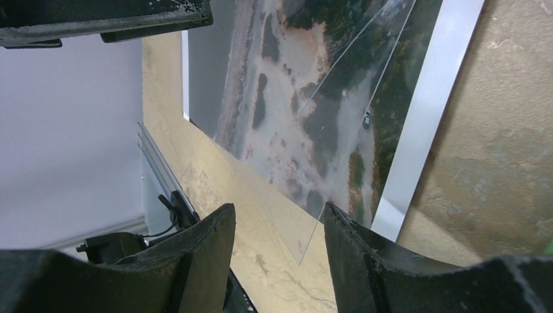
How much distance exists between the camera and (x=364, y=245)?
0.087m

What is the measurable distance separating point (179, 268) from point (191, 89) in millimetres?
294

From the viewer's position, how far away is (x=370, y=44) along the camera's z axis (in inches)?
5.79

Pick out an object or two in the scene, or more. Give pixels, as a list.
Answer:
- clear sheet (296,214)

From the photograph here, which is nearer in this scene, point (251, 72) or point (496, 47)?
point (496, 47)

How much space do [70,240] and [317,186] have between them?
2.276ft

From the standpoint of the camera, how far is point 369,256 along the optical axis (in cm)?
7.7

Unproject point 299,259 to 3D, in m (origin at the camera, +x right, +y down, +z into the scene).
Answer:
(0.015, 0.084, 0.240)

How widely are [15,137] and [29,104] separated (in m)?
0.064

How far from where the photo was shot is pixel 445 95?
0.124m

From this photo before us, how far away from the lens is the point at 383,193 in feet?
0.518

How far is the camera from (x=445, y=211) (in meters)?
0.139

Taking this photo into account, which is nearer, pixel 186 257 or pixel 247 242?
pixel 186 257

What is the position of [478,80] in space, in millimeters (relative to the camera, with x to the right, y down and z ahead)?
(82, -33, 117)

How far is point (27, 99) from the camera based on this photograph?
17.15 inches

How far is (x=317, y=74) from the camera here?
179 mm

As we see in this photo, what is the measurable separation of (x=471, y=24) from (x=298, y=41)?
0.101 metres

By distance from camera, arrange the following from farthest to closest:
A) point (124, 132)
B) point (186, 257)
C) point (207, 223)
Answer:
point (124, 132), point (207, 223), point (186, 257)
